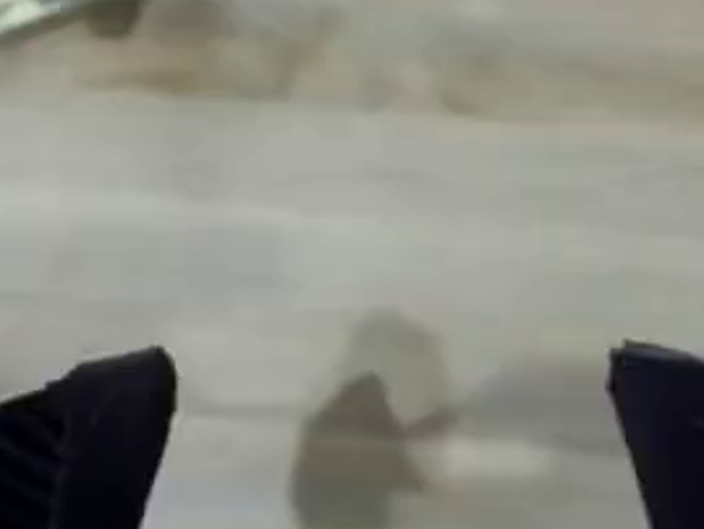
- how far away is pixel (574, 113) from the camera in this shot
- 15.7 in
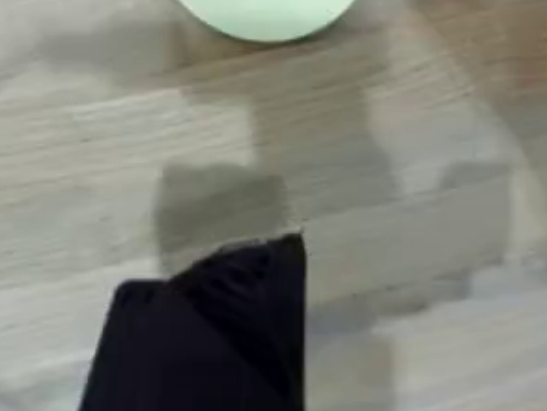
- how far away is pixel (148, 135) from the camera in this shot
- 13.8 in
